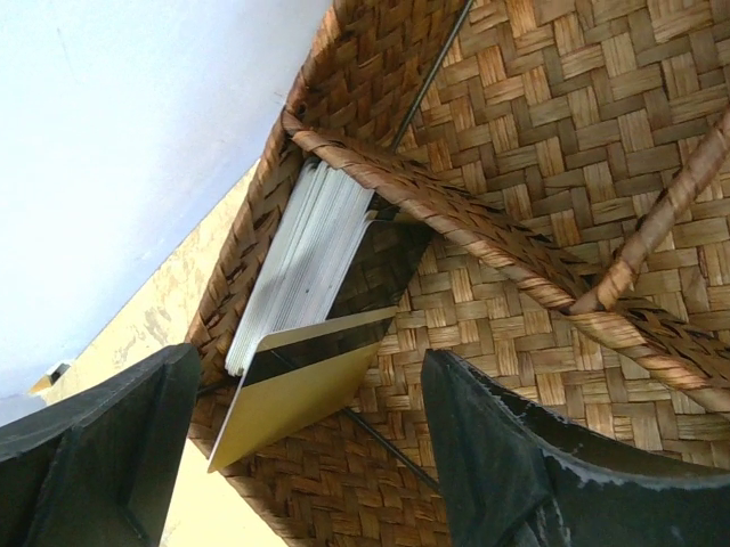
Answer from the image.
Question: Estimate the distance between the camera and the credit cards @ 306,256.
1: 0.093 meters
2: 0.054 meters
3: 0.160 meters
Answer: 3

Question: Does the gap between the lens and the spot at pixel 532,448 exceed 0.1 meters?
1: No
2: Yes
Answer: 1

Question: the spot at pixel 126,223 or the yellowish card @ 300,393 nearer to camera
1: the yellowish card @ 300,393
2: the spot at pixel 126,223
Answer: 1

